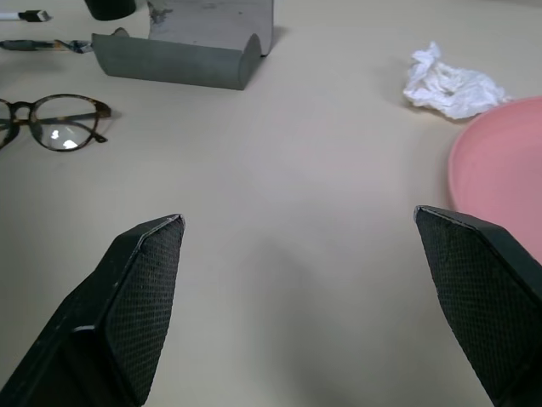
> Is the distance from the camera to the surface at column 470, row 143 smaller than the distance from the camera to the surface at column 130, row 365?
No.
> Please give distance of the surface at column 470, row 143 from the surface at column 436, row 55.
Approx. 10.4 cm.
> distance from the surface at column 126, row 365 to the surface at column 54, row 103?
Approx. 31.9 cm.
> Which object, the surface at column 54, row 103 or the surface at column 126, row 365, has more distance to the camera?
The surface at column 54, row 103.
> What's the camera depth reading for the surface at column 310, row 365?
Approx. 14.4 cm.
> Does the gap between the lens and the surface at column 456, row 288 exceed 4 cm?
Yes.
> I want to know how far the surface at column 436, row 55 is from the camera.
Approx. 26.6 cm.
